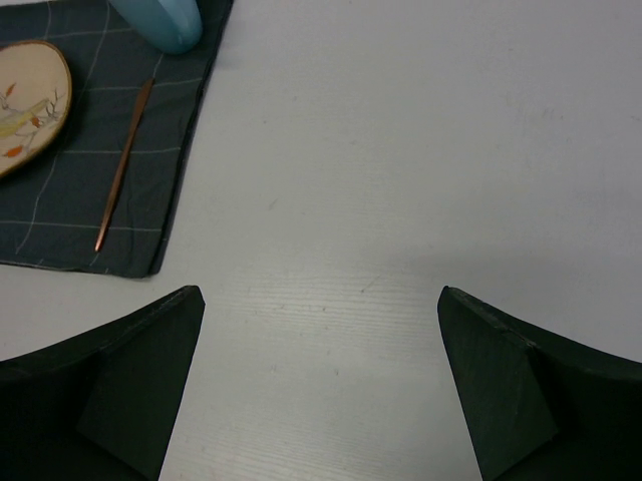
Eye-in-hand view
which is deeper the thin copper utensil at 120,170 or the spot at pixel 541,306 The thin copper utensil at 120,170.
